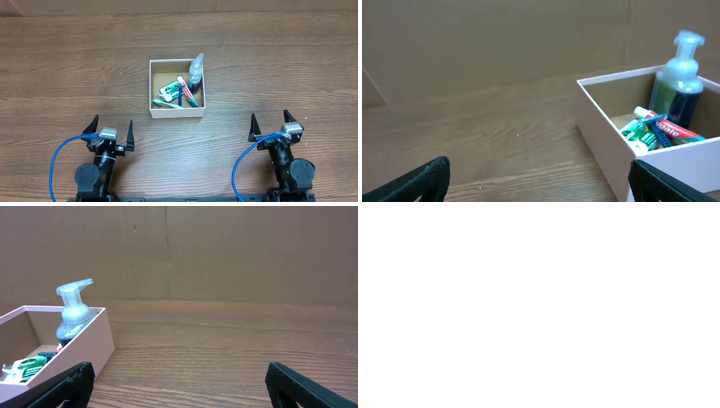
Question: Estimate the distance between the camera and the brown cardboard wall seen at (224, 251). Use millimetres. Roughly is fine. Answer in a sentence.
Answer: The camera is 557 millimetres from the brown cardboard wall seen at (224, 251).

Question: Calculate the distance from the bottle seen at (73, 315) to the brown cardboard wall seen at (224, 251). Use millimetres. Roughly is fine. Tell me briefly.
Answer: Looks like 449 millimetres.

Question: Compare the depth of the spot at pixel (57, 302) and the bottle seen at (73, 315); which is closer to the camera? Answer in a sentence.
Answer: It looks like the bottle seen at (73, 315) is nearer.

Question: How far would I have to move to get from the spot at pixel (57, 302) to the spot at pixel (116, 273) in a straight line? Use millimetres. Roughly is fine. Tell me briefly.
Answer: Roughly 247 millimetres.

Question: How far would I have to move to get from the spot at pixel (239, 331) to the spot at pixel (224, 289) in a straight line? Use millimetres. Roughly is fine. Answer in a sentence.
Answer: I'd say 193 millimetres.

Question: Measure how far the spot at pixel (139, 290) and the spot at pixel (38, 329) are from each other. Use millimetres. Roughly is fine. Tell me briefly.
Answer: Roughly 320 millimetres.

